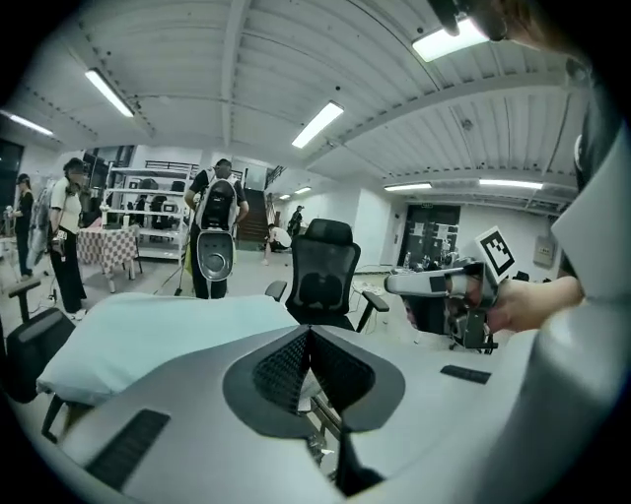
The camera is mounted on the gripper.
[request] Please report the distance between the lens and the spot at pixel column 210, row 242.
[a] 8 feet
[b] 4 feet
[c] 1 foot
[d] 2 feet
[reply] b
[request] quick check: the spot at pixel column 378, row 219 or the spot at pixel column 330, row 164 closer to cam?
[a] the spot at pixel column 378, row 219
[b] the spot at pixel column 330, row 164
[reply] b
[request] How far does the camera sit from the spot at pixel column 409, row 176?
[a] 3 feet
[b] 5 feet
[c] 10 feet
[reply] c
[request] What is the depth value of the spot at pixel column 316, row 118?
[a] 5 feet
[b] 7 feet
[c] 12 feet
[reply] a
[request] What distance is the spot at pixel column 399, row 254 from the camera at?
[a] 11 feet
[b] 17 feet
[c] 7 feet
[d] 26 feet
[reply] b
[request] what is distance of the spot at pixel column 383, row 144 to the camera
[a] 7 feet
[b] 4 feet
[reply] a
